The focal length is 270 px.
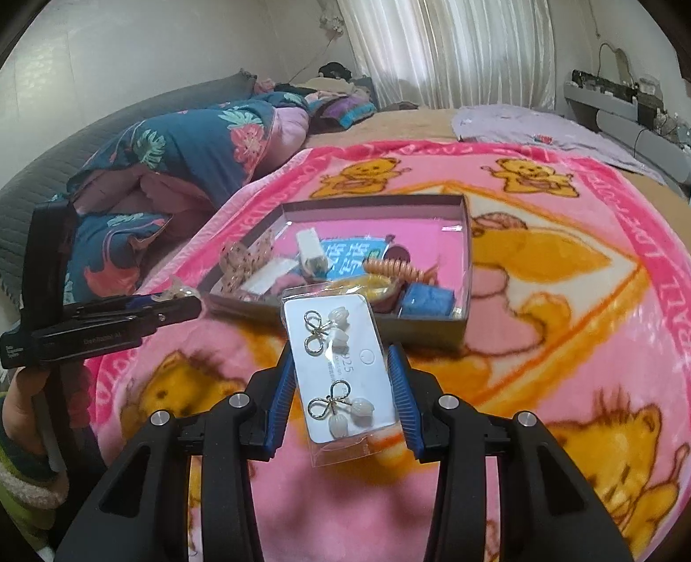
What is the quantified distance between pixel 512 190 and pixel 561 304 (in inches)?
10.93

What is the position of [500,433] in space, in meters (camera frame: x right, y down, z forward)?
(0.048, 0.047, 0.064)

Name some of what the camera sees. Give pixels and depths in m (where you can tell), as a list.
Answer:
- striped sleeve [10,456]
- lilac cloth [545,129]: 0.730 m
- grey box [468,239]: 0.269 m
- folded floral quilt [191,142]: 0.480 m

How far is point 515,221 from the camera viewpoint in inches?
12.91

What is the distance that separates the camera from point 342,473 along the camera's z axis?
5.79 inches

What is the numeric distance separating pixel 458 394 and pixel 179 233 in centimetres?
71.5

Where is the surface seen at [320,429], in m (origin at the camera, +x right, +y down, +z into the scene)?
(-0.009, 0.058, 0.094)

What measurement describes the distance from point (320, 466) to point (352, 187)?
48.7 cm

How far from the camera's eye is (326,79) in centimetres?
200.4

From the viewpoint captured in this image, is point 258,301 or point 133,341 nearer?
point 133,341

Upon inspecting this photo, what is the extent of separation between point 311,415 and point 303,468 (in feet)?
0.314

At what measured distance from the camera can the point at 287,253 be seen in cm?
38.5

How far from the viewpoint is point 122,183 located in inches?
19.33

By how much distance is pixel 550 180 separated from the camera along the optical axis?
0.403m

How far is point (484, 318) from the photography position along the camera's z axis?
22.8 cm

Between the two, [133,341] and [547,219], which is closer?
[133,341]

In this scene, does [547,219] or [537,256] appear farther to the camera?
[547,219]

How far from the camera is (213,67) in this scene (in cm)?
146.8
